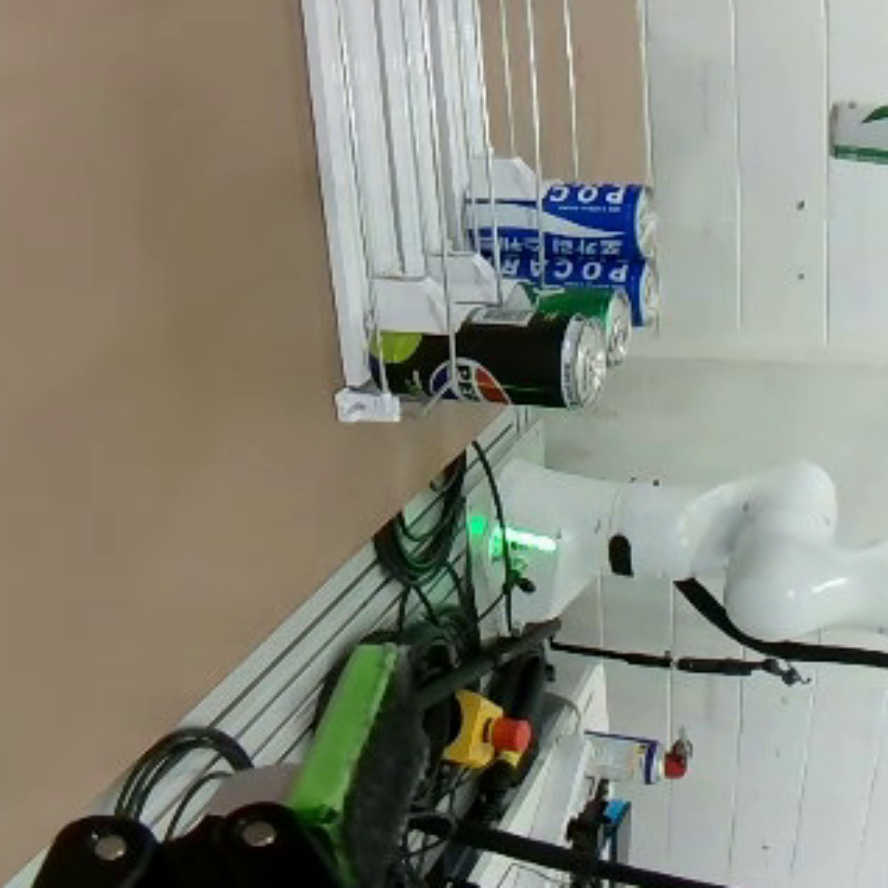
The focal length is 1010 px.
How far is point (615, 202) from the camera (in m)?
0.69
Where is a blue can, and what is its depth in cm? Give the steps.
Position in the image: (590, 219)
Edges: (467, 220), (654, 220)
Span in pixels = 654 - 467 = 187 px
True span: about 13.5 cm
Distance = focal length * true span / span in pixels = 1010 * 13.5 / 187 = 72.9 cm
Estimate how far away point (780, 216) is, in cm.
206.0
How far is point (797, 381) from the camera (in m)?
2.09
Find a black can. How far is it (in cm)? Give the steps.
Position in the image: (523, 358)
Edges: (375, 357), (604, 357)
Span in pixels = 604 - 375 = 229 px
True span: about 13.5 cm
Distance = focal length * true span / span in pixels = 1010 * 13.5 / 229 = 59.5 cm
